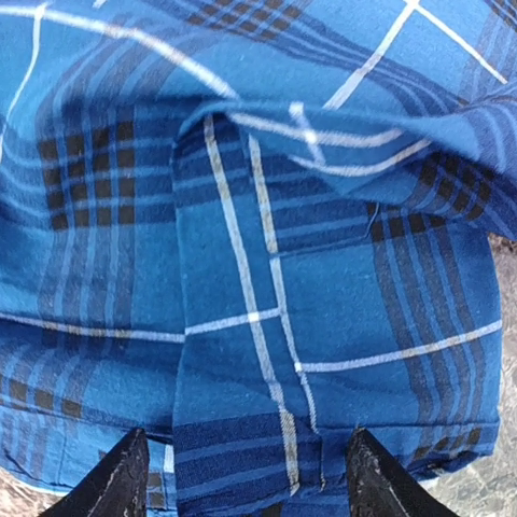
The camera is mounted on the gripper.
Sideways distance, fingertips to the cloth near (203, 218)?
Left 0.016 metres
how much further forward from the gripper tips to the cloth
0.057 metres
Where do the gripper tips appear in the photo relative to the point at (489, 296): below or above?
Below
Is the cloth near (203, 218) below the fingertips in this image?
No
